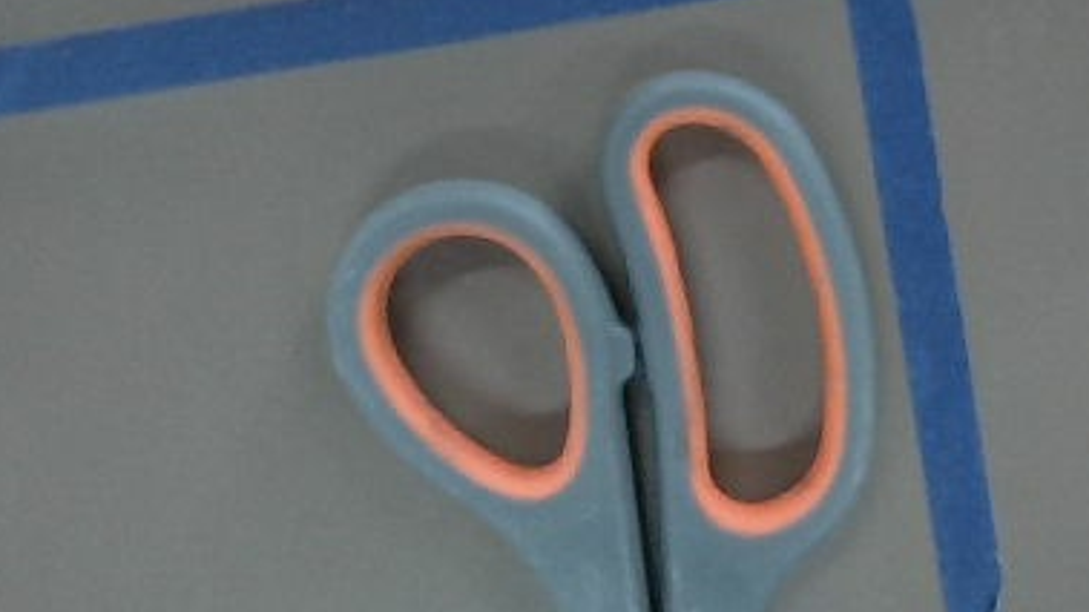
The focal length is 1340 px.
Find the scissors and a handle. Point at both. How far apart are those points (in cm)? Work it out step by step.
Scissors: pixel (665, 584), depth ≈ 20.9 cm
Handle: pixel (728, 555), depth ≈ 20.7 cm
Difference in the image plane ≈ 1.1 cm
Depth difference = 20.9 − 20.7 = 0.2 cm
Total distance = √(difference in the image plane² + depth difference²) = √(1.1² + 0.2²) = 1.1 cm
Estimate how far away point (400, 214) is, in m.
0.199
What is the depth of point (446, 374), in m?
0.205
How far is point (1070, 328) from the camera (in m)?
0.208
